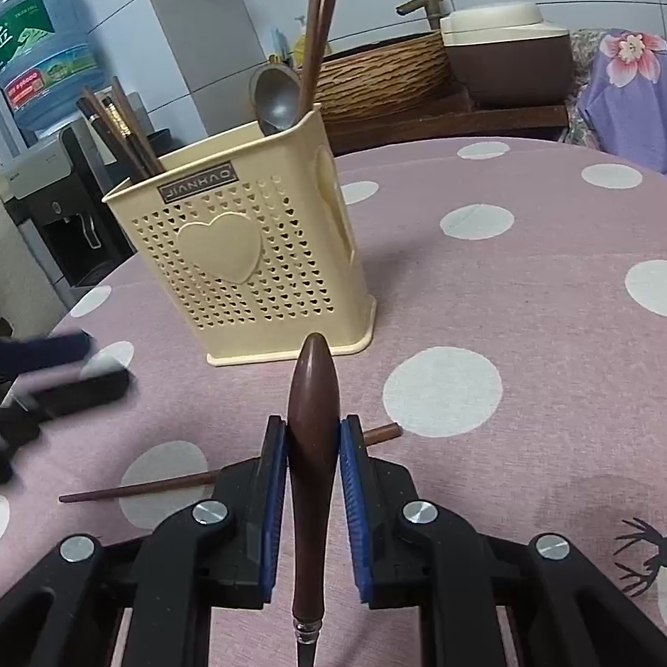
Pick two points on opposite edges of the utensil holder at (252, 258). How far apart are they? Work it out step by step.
Actual span ≈ 16.7 cm
Edges: (207, 139), (271, 360)
Span in pixels = √((271 − 207)² + (360 − 139)²) = 230 px
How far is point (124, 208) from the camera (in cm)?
25.3
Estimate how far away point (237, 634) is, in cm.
16.3
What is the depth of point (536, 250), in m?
0.31
